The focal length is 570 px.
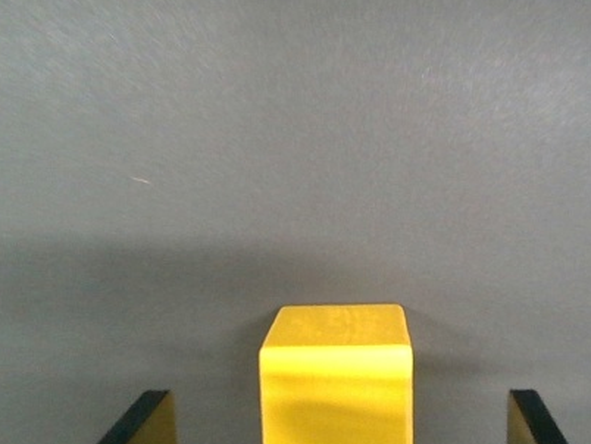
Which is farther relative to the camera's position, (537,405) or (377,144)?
(377,144)

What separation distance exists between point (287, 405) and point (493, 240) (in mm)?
107

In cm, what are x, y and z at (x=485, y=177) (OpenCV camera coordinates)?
(7.7, -1.8, 22.3)

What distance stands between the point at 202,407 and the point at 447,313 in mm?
109

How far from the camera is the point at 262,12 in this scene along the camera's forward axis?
22.4cm

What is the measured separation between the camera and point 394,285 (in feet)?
0.76

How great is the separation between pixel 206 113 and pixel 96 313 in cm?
9.3

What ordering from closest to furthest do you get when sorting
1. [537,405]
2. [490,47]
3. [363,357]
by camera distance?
[537,405], [363,357], [490,47]

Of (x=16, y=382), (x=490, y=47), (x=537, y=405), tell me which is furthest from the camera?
(x=16, y=382)

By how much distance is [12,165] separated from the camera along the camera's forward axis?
24.0 centimetres

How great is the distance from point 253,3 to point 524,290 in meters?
0.16

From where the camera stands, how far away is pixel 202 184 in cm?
23.4

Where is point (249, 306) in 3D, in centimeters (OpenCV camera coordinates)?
(-1.8, 3.4, 23.8)

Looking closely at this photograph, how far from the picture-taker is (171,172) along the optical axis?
0.23 m

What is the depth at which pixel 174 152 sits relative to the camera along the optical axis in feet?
0.77

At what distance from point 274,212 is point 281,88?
4.9cm

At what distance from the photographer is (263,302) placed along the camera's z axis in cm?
23.7

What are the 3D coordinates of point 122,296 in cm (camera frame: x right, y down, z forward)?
(-6.9, 3.0, 24.2)

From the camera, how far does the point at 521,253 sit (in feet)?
0.74

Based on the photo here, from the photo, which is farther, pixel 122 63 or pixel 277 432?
pixel 122 63

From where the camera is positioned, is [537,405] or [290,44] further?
[290,44]

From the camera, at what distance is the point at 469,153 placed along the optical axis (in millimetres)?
222

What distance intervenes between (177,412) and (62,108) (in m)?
0.13
